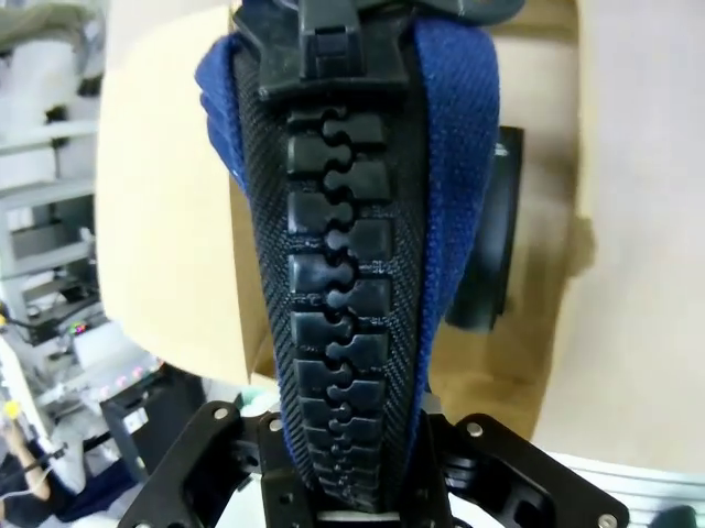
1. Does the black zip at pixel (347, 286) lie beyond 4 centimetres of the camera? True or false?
true
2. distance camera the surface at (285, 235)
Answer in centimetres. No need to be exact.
6
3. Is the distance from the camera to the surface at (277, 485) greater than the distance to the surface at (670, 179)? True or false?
false
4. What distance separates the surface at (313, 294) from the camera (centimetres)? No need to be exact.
6
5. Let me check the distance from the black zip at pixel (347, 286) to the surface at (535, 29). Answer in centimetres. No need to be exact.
23
